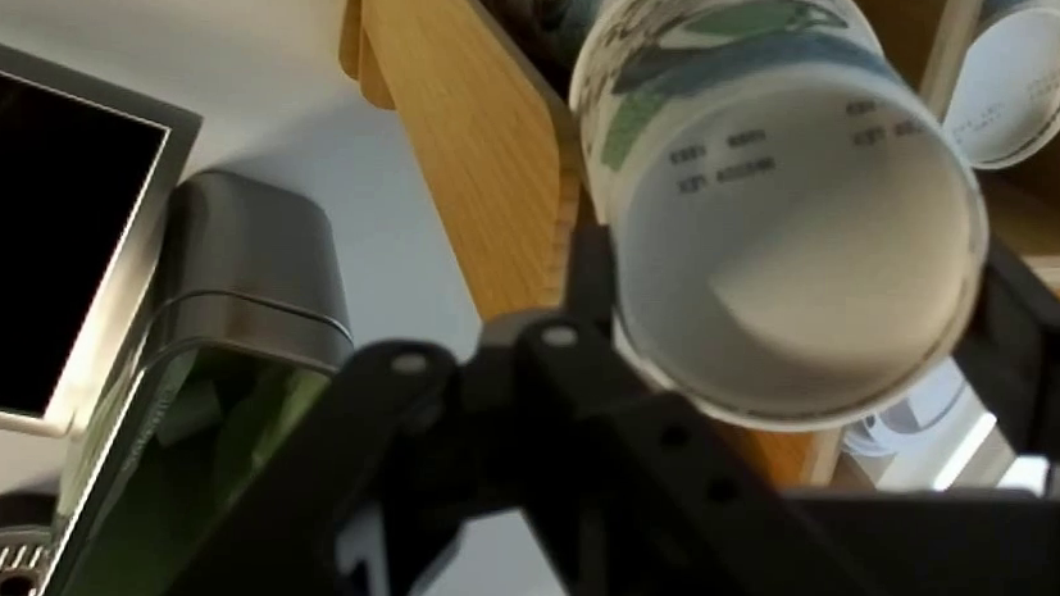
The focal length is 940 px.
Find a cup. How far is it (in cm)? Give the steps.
Location: (1018, 89)
Endpoints: (992, 168), (1047, 5)
Size in the image = √((1047 - 992)² + (168 - 5)²) = 172 px
Physical size ≈ 6.5 cm
Depth = focal length × physical size / size in the image = 940 × 6.5 / 172 = 35.5 cm
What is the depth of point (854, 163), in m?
0.148
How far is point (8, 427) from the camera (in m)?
0.715
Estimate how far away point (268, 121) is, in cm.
69.0
